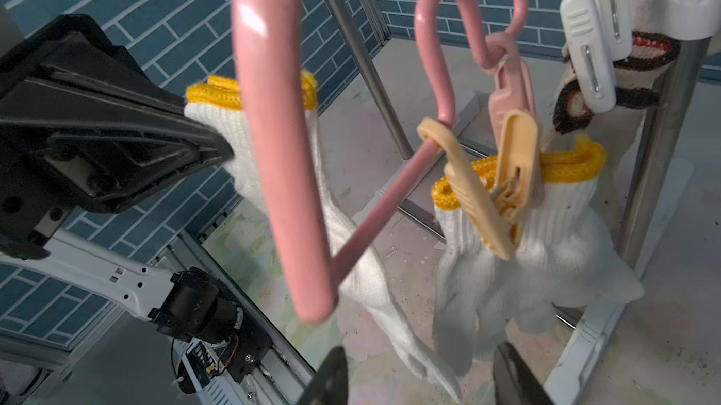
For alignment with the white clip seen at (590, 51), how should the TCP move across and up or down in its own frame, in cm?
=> The gripper should go 9.0cm right and 5.5cm up.
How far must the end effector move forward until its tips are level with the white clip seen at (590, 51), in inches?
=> I'd say 4.7in.
